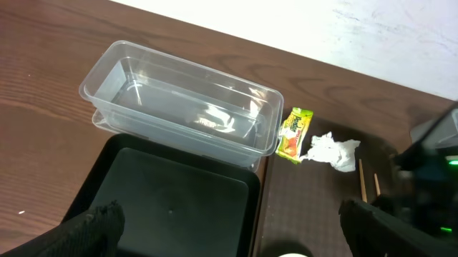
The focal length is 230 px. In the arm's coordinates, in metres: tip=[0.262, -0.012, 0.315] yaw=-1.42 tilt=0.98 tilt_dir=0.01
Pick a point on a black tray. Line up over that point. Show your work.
Black tray: at (187, 195)
Spot straight below the gripper: (185, 245)
Offset right in the image ≈ -0.005 m
Offset up in the image ≈ 0.078 m
Image right, in the arm's axes = (cos(yaw), sin(yaw)) = (cos(-1.42), sin(-1.42)) = (0.150, -0.989)
Image up, in the arm's axes = (-sin(yaw), cos(yaw)) = (0.989, 0.150)
Move = offset right × image right + offset up × image up = -0.005 × (0.150, -0.989) + 0.078 × (0.989, 0.150) = (0.076, 0.017) m
New position = tip + move = (0.262, -0.012) + (0.076, 0.017) = (0.338, 0.005) m
Distance to move = √(0.076² + 0.017²) = 0.078 m
Lined up before moving (within 0.02 m)? 0.078 ≥ 0.02, so no
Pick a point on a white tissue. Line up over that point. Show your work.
White tissue: at (331, 152)
Spot straight below the gripper: (185, 245)
Offset right in the image ≈ 0.278 m
Offset up in the image ≈ 0.178 m
Image right, in the arm's axes = (cos(yaw), sin(yaw)) = (cos(-1.42), sin(-1.42)) = (0.150, -0.989)
Image up, in the arm's axes = (-sin(yaw), cos(yaw)) = (0.989, 0.150)
Move = offset right × image right + offset up × image up = 0.278 × (0.150, -0.989) + 0.178 × (0.989, 0.150) = (0.218, -0.248) m
New position = tip + move = (0.262, -0.012) + (0.218, -0.248) = (0.480, -0.260) m
Distance to move = √(0.218² + (-0.248)²) = 0.330 m
Lined up before moving (within 0.02 m)? 0.330 ≥ 0.02, so no
